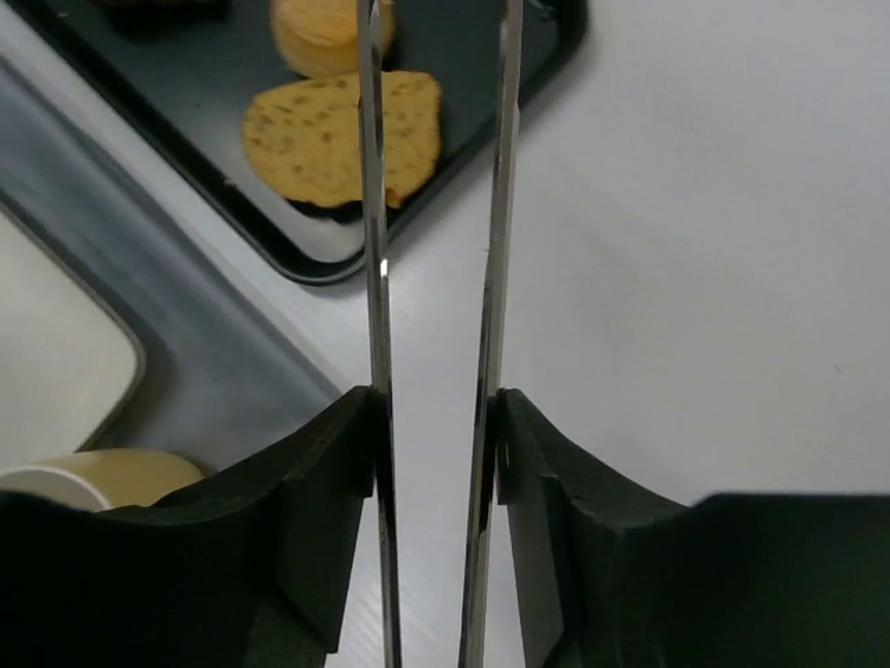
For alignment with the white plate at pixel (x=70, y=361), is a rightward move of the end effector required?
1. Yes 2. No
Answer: 2
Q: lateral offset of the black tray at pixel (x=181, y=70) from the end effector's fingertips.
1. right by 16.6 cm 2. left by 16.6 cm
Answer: 2
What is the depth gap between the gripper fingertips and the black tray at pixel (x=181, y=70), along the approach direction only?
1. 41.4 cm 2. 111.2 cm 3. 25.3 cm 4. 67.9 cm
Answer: 3
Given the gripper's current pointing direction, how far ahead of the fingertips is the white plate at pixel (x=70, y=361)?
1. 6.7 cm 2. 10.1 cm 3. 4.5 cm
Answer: 2
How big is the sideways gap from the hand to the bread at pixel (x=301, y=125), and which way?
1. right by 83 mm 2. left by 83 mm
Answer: 2
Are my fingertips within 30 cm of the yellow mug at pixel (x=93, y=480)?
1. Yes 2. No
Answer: 1
